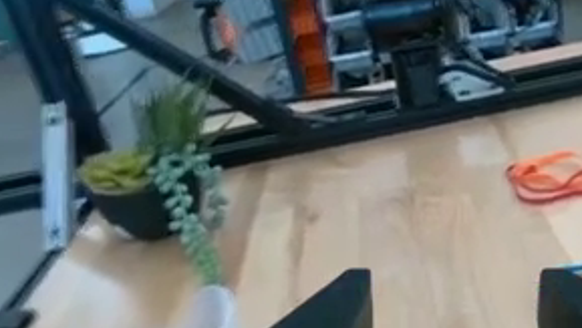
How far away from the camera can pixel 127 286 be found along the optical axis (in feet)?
1.74

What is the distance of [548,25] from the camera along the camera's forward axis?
210.0 centimetres

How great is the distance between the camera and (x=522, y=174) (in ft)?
1.71

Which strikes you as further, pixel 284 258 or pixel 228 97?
pixel 228 97

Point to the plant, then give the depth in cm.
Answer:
[156,170], 56.4 cm

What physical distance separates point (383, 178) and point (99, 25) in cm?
31.2

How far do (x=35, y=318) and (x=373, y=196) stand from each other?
0.28 m

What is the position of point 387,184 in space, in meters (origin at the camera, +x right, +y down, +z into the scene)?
(0.087, 0.018, 0.574)

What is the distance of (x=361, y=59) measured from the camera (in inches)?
83.98

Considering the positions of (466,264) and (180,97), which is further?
(180,97)

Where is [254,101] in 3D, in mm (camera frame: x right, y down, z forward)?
(-34, -64, 687)

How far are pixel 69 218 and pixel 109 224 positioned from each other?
0.123 feet

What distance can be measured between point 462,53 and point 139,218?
39.1cm

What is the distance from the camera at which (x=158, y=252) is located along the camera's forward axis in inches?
22.47

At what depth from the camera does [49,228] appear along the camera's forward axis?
0.65 m

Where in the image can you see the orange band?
(564, 180)

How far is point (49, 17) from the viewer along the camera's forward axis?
2.157 ft

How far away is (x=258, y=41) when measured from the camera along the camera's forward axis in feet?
8.80

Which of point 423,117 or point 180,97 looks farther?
point 423,117
